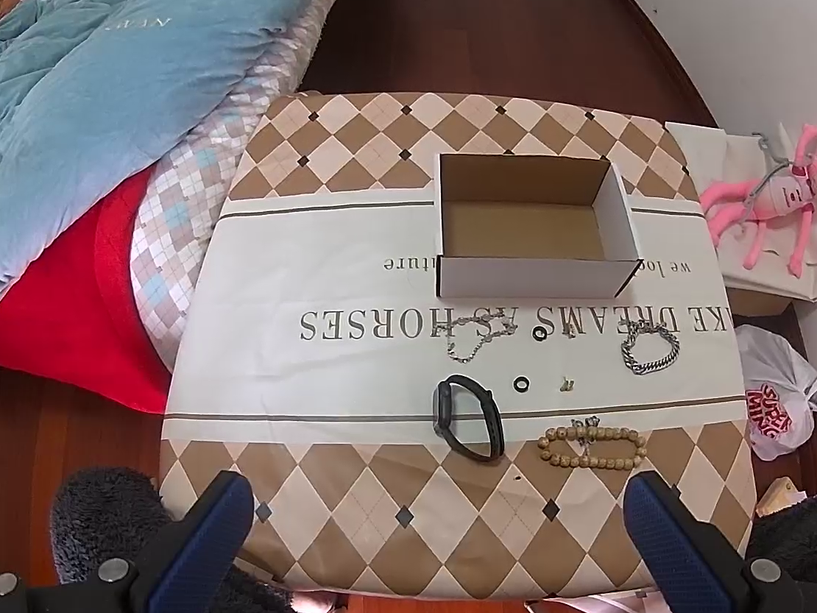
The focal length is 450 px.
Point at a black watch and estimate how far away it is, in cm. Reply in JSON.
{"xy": [441, 422], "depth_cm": 35.3}
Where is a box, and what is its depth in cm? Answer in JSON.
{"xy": [528, 226], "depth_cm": 45.1}
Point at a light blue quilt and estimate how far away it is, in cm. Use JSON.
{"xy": [160, 13], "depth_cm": 38.0}
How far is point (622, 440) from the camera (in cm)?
37.0
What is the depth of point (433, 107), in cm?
52.5
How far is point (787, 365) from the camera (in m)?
0.691
